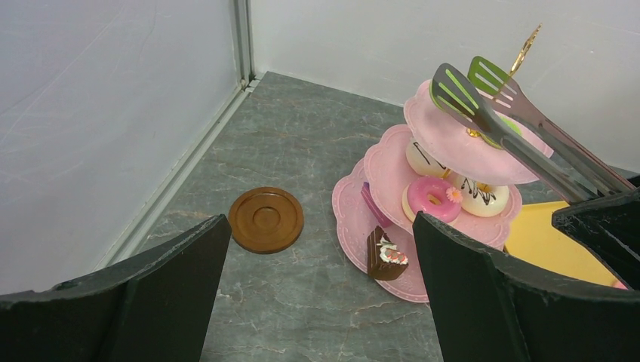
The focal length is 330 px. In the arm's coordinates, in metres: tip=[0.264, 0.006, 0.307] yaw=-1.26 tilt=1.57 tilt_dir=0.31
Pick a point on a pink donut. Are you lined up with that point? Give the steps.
Pink donut: at (429, 185)
Spot straight below the gripper: (293, 359)
Error right in the picture ≈ 0.147 m
Error up in the picture ≈ 0.164 m
Picture right, in the arm's axes = (cos(yaw), sin(yaw)) = (cos(-1.26), sin(-1.26)) = (0.306, -0.952)
Picture up, in the arm's axes = (-sin(yaw), cos(yaw)) = (0.952, 0.306)
Move = error right × picture right + error up × picture up = 0.147 × (0.306, -0.952) + 0.164 × (0.952, 0.306) = (0.201, -0.090) m
Goal = tip + move = (0.264, 0.006) + (0.201, -0.090) = (0.465, -0.084) m
Distance to move = √(0.201² + (-0.090)²) = 0.220 m
Lined up (within 0.02 m)? 0.220 ≥ 0.02, so no
